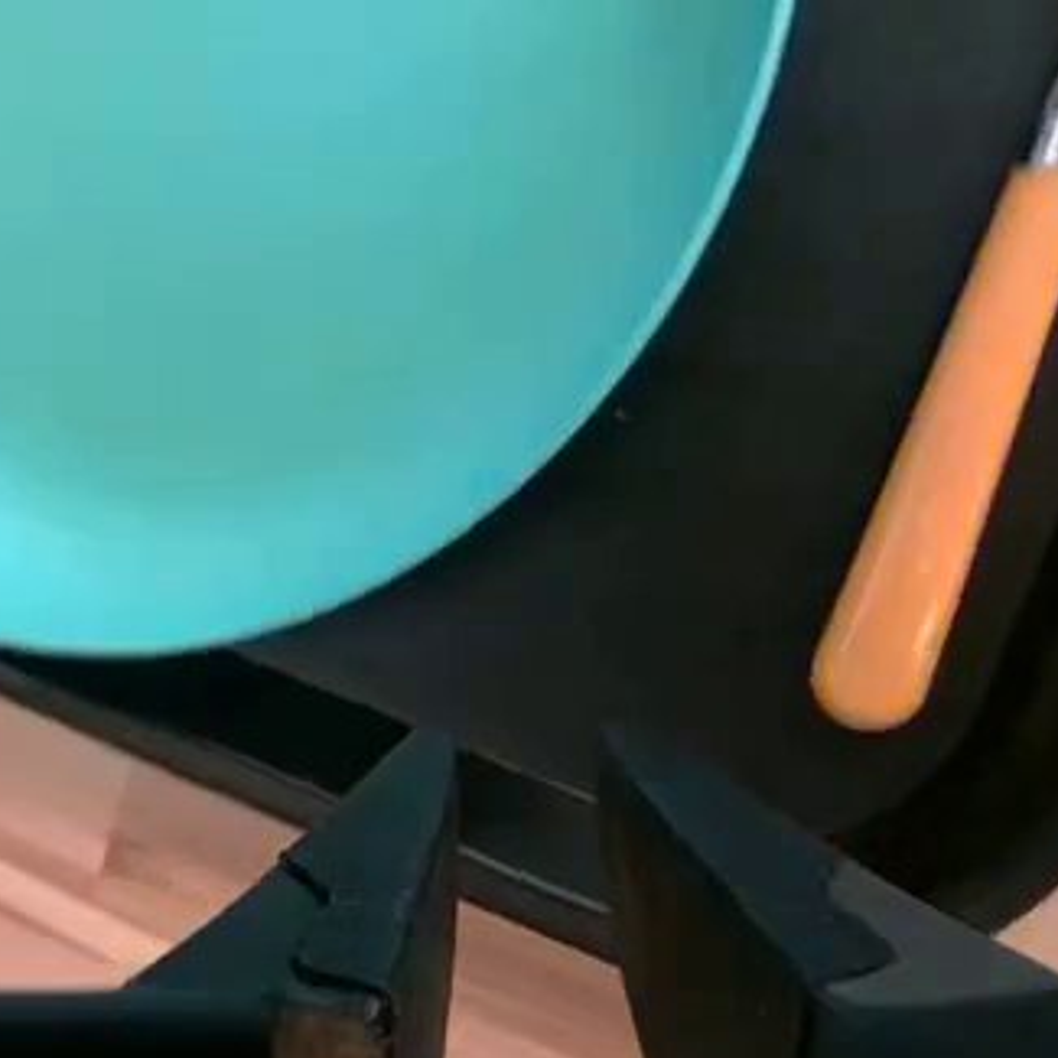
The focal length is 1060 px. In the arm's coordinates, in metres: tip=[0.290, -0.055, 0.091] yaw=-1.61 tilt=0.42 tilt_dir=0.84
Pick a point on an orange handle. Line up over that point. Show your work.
Orange handle: at (890, 623)
Going straight down, the gripper lands at: (664, 638)
Error right in the picture: about 0.039 m
Error up in the picture: about 0.007 m
Picture right, in the arm's axes = (cos(yaw), sin(yaw)) = (cos(-1.61), sin(-1.61)) = (-0.039, -0.999)
Picture up, in the arm's axes = (-sin(yaw), cos(yaw)) = (0.999, -0.039)
Move = error right * picture right + error up * picture up = 0.039 * (-0.039, -0.999) + 0.007 * (0.999, -0.039) = (0.005, -0.039) m
Goal = tip + move = (0.290, -0.055) + (0.005, -0.039) = (0.295, -0.094) m
Distance to move = sqrt(0.005^2 + (-0.039)^2) = 0.039 m
Lined up before moving (within 0.02 m)? 0.039 >= 0.02, so no
